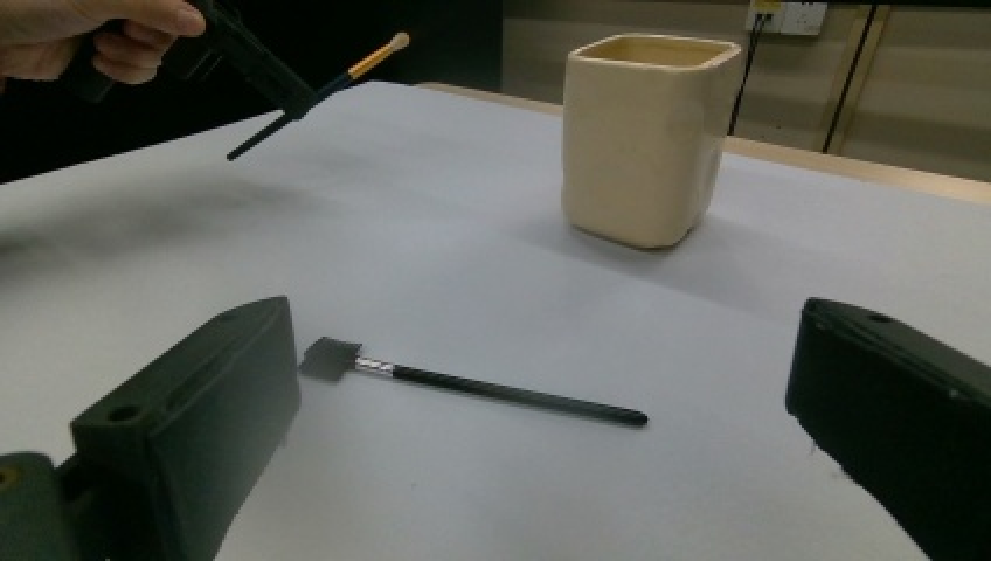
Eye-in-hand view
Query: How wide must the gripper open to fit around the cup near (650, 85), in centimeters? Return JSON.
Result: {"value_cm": 9.4}
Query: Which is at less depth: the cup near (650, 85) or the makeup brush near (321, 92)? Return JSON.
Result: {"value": "cup"}
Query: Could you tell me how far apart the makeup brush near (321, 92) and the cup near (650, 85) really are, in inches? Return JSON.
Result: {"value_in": 9.2}
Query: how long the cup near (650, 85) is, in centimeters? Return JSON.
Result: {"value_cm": 13.6}
